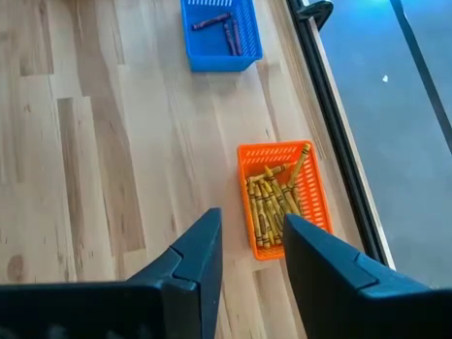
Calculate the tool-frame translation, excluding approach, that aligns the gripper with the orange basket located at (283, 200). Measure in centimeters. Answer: Right by 6.8 cm and down by 14.6 cm
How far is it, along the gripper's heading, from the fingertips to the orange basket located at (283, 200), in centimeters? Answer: 32.0 cm
